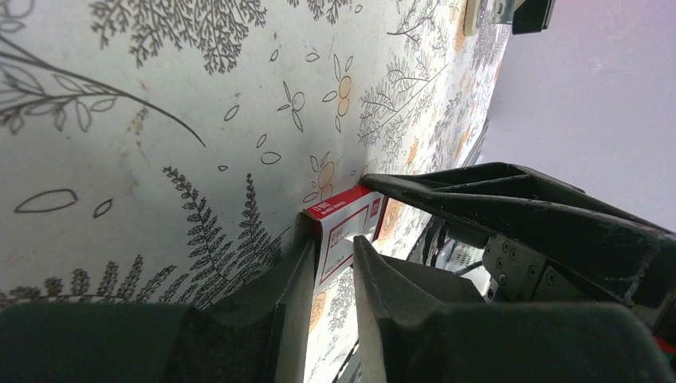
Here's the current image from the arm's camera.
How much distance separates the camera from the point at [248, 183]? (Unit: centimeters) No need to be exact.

approximately 10 cm

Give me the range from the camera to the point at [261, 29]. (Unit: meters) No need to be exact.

approximately 0.09 m

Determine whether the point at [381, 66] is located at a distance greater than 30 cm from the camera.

no

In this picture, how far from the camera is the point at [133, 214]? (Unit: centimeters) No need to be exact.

approximately 7 cm

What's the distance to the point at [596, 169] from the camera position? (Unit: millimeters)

approximately 672 mm

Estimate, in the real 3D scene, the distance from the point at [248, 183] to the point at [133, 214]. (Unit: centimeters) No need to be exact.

approximately 4 cm

